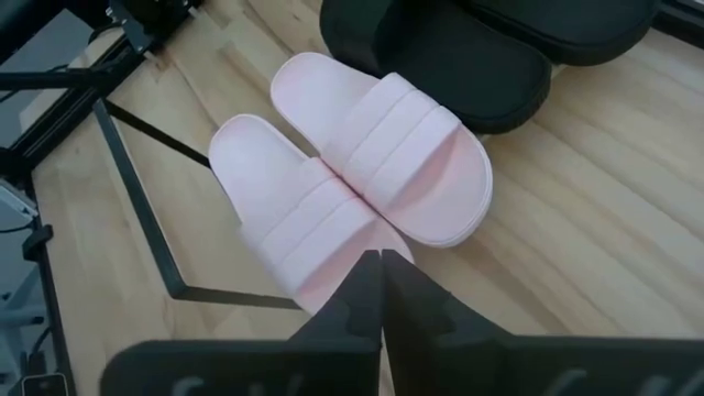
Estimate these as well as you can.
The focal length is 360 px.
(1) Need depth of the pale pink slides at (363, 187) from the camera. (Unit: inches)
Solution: Its depth is about 11in.
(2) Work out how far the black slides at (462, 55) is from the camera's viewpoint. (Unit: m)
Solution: It's 0.30m away.
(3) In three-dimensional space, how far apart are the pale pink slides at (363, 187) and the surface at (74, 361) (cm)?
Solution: ~46cm
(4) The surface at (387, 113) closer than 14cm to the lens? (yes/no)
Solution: no
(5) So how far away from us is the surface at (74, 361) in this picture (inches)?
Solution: I'd say 18in.
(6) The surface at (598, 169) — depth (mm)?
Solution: Its depth is about 299mm.
